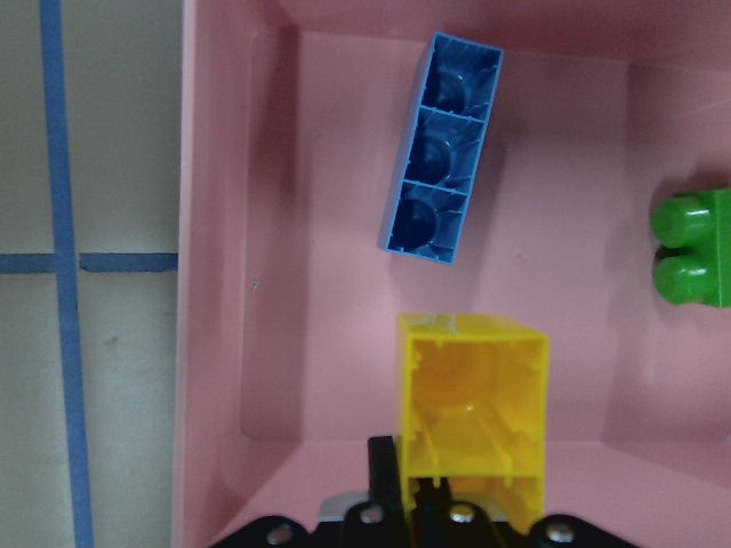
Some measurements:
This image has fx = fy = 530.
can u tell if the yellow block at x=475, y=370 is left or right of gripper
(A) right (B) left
(A) right
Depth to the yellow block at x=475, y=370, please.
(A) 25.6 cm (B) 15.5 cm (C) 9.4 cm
(B) 15.5 cm
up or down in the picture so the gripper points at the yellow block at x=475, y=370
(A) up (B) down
(A) up
